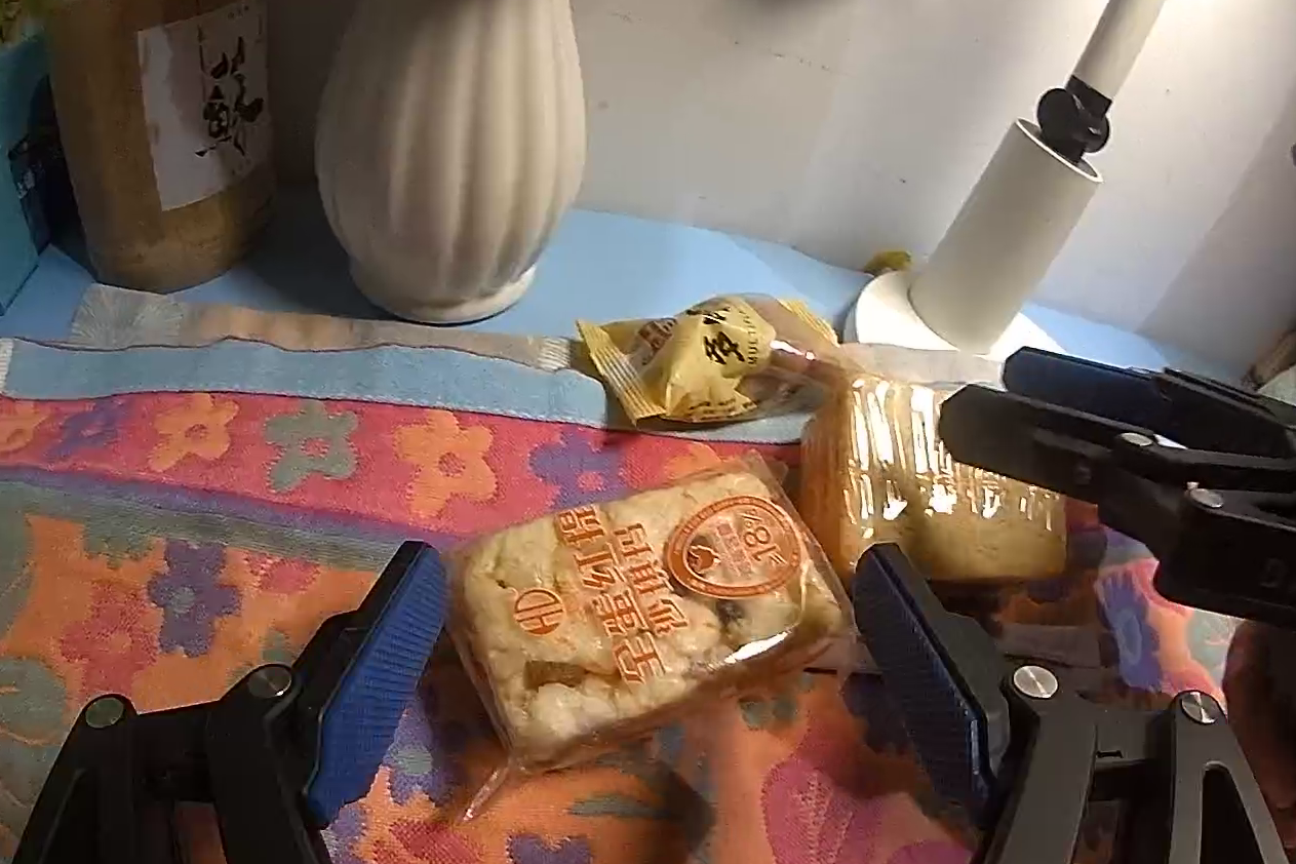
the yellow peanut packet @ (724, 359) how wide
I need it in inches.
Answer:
Approximately 1.4in.
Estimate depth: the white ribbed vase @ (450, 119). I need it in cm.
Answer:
Approximately 15.8cm.
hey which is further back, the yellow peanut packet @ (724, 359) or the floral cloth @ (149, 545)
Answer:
The yellow peanut packet.
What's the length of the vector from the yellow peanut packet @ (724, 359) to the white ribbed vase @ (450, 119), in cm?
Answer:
Approximately 10.5cm.
